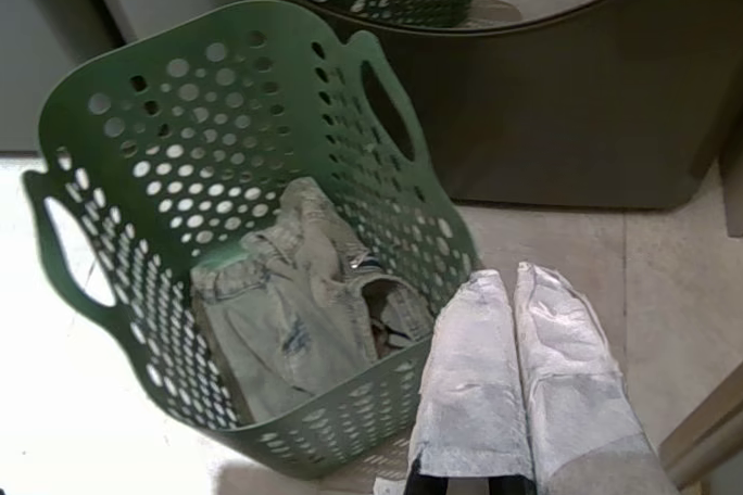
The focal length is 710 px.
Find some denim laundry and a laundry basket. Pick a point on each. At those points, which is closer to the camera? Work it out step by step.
Denim laundry: pixel (302, 306), depth: about 80.4 cm
Laundry basket: pixel (225, 108), depth: about 72.8 cm
Depths: 72.8 < 80.4
Closer to the camera: laundry basket
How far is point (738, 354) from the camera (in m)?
0.867
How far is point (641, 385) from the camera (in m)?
0.846
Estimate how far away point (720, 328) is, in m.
0.878
